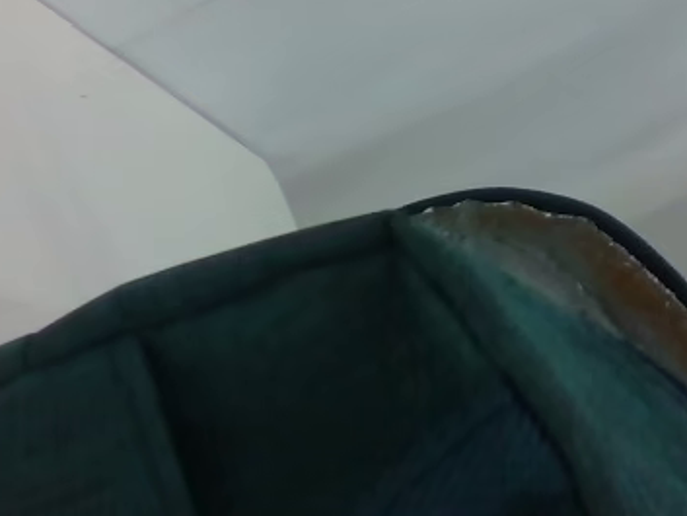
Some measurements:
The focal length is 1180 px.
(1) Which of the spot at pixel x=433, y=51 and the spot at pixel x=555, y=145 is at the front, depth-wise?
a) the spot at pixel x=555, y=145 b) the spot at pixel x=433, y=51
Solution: b
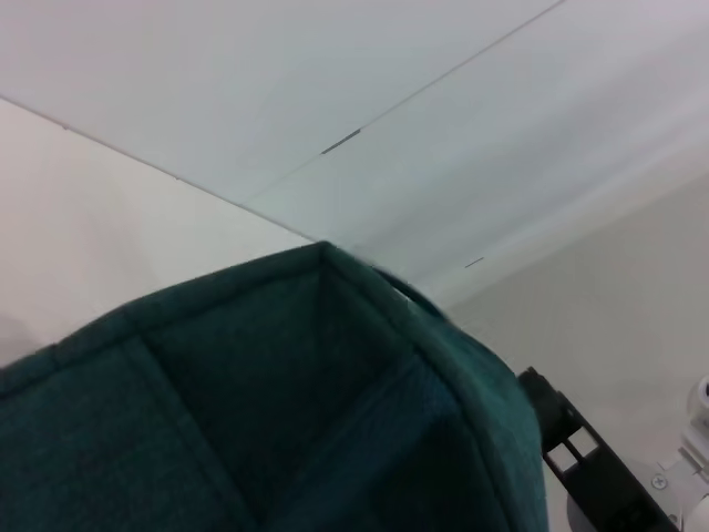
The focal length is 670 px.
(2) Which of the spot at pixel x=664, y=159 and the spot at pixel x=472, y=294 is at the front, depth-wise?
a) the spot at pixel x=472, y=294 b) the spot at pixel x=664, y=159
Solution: b
